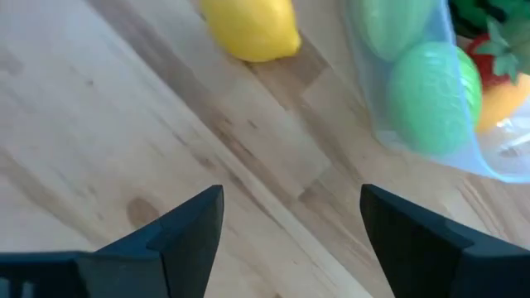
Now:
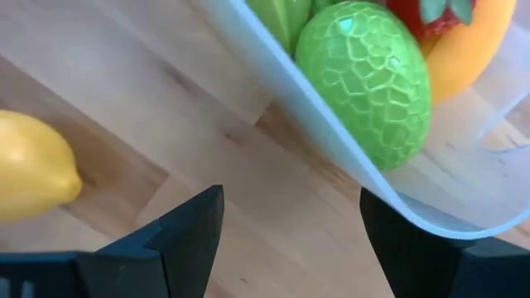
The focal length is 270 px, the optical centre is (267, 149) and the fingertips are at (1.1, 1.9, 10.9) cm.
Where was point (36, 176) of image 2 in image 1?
[286, 34]
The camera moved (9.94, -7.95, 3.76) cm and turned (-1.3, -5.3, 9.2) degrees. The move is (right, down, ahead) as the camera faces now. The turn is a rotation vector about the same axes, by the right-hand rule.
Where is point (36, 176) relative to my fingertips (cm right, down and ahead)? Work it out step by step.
In image 1: (286, 34)
Lens distortion: small
Without the rotation = (286, 34) rotated by (1.3, 5.3, -9.2) degrees = (292, 22)
Parallax in x = 292 - 36 = 256 px
Pixels from centre = 292 - 267 = 25 px
Depth = (focal length · move right - pixels from centre · move ahead) / parallax = (270 · 9.94 - 25 · 3.76) / 256 = (2683.8 - 94) / 256 = 2589.8 / 256 = 10.1 cm
Right of the camera ≈ -8.8 cm
Down from the camera ≈ 1.0 cm
From the fingertips = (right, down, depth) - fingertips = (-8.8, 1.0, 10.1) - (1.1, 1.9, 10.9) = (-9.9, -0.9, -0.8) cm
Between the fingers? no
